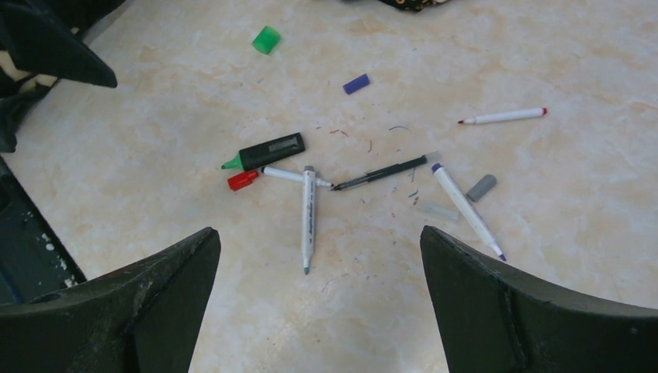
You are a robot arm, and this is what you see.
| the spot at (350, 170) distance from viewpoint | 14.5 in |
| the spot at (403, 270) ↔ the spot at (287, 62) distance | 11.5 in |
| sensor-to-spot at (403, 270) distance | 12.8 in |
